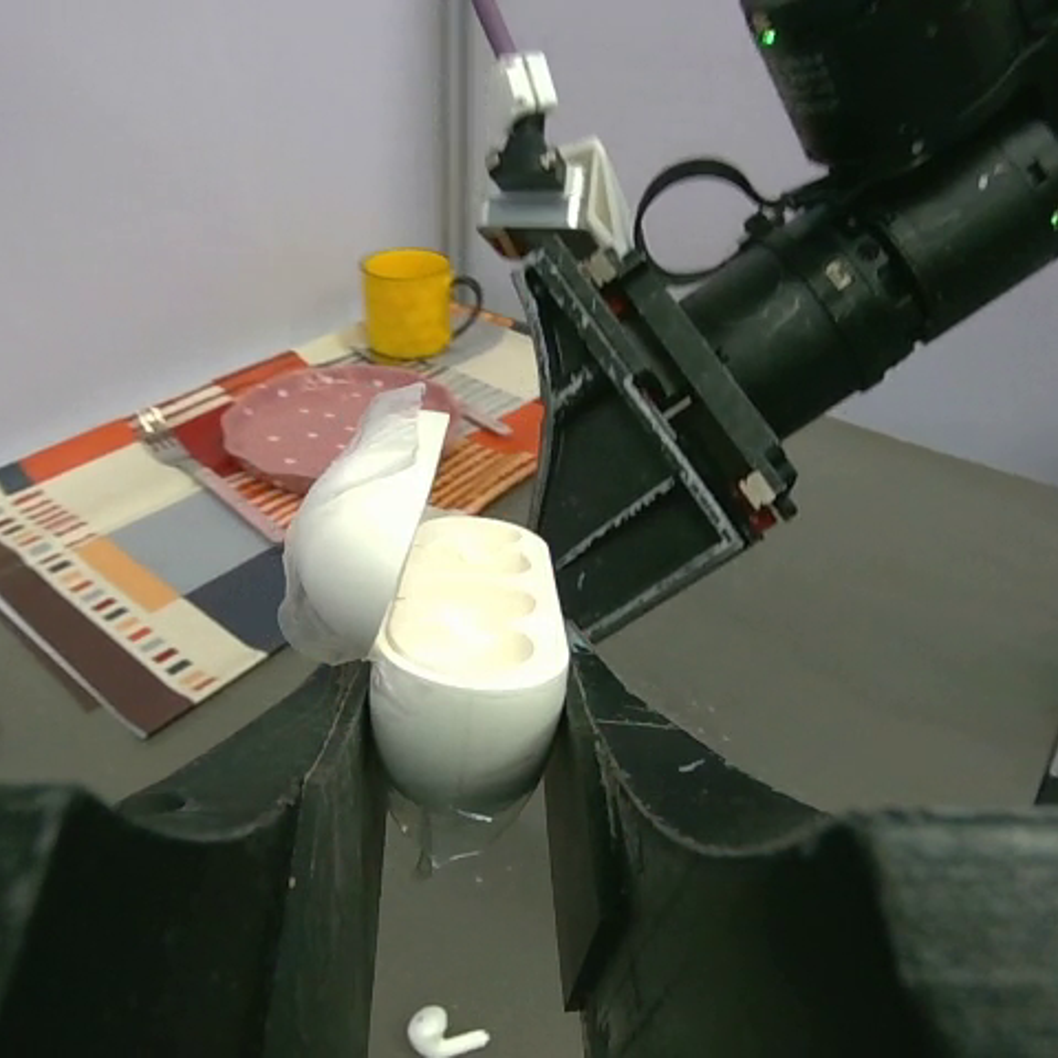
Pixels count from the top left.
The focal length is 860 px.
If you faced the camera, which of your ears, right or left, would be nearer to the lid?
Right.
Gust hitting the lid on its outward-facing side: would it move right or left in the photo?
Right.
